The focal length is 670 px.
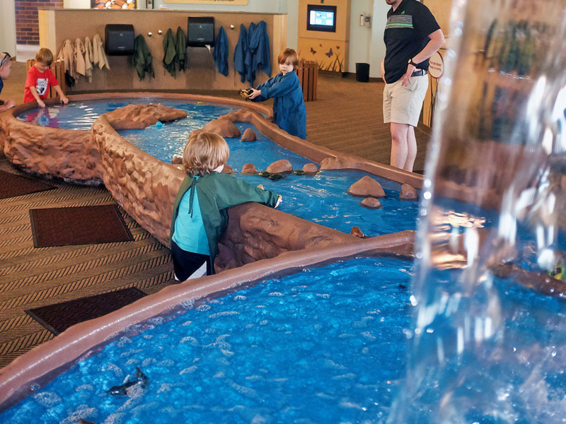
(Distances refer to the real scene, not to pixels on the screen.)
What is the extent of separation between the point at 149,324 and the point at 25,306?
1174 mm

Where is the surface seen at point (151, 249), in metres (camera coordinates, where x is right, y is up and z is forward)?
(-0.83, -0.24, 4.28)

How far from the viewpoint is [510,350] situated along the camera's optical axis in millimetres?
2409

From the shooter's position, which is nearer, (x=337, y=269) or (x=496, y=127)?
(x=496, y=127)

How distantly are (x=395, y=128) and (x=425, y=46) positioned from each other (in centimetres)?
66

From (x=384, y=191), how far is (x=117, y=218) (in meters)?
1.93

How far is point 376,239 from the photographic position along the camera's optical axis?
328 cm

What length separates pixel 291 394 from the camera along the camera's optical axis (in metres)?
2.25

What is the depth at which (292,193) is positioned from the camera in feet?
14.3

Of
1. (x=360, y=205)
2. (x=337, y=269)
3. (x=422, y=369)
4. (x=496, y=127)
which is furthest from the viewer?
(x=360, y=205)

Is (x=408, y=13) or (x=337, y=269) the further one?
(x=408, y=13)

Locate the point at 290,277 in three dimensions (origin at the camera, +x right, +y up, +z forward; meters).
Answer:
(0.03, -0.29, 2.99)

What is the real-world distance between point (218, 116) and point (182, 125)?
504 millimetres

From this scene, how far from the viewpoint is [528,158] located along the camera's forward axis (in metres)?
1.52

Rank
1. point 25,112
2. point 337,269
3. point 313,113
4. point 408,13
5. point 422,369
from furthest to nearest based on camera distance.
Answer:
point 313,113, point 25,112, point 408,13, point 337,269, point 422,369

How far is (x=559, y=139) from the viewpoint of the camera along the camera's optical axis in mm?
1556

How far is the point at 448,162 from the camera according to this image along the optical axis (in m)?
1.47

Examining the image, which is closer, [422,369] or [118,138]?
[422,369]

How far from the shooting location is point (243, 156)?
5.42 meters

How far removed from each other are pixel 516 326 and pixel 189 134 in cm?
416

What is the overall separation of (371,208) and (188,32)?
718 centimetres

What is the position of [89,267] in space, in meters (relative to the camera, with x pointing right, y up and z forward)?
(-1.14, -0.33, 3.96)

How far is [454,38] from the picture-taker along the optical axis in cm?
141
